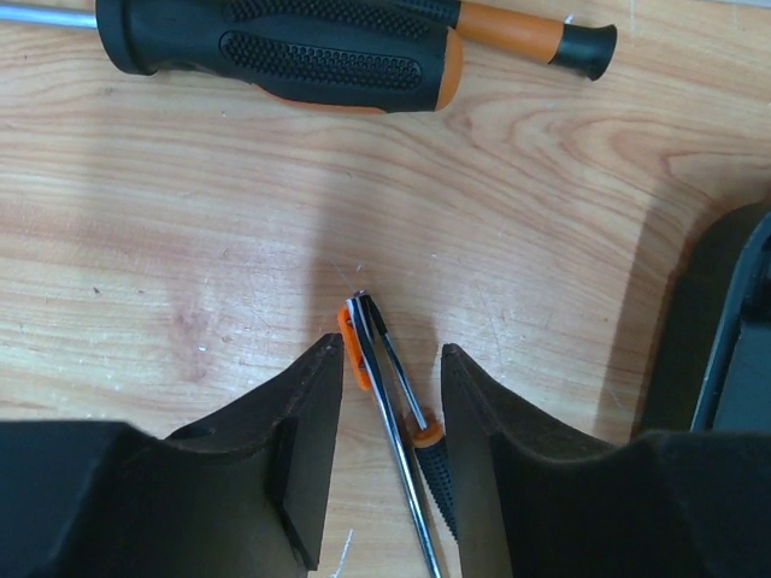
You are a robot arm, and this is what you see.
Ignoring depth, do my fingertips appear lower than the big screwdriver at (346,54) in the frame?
Yes.
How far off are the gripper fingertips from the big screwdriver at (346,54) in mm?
86 mm.
